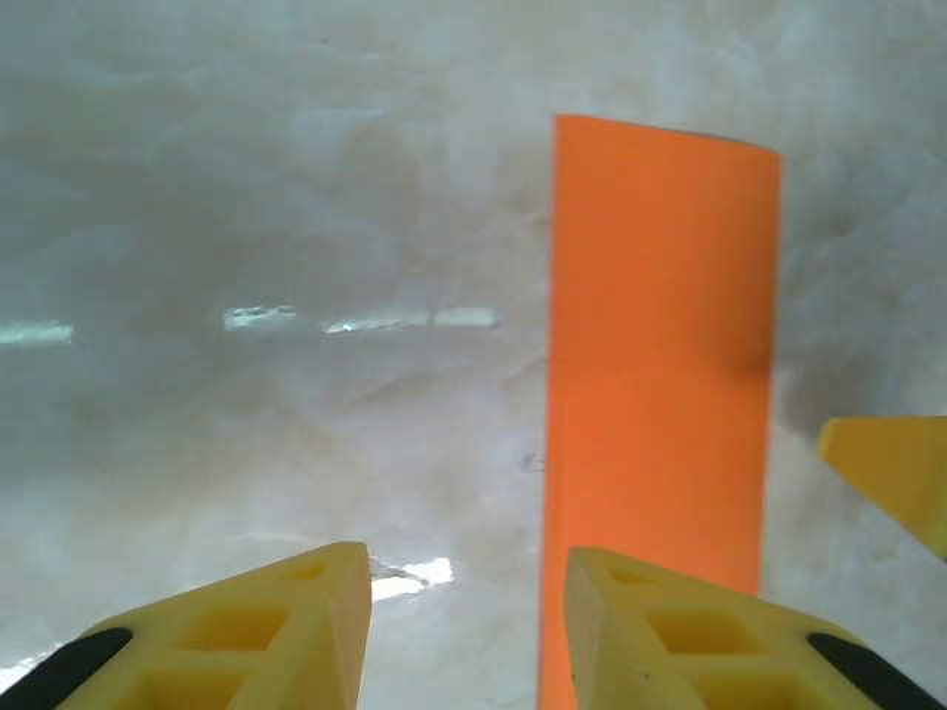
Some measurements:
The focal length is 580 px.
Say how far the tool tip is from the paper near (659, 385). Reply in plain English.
The gap between the jaw tips and the paper near (659, 385) is about 11.7 cm.
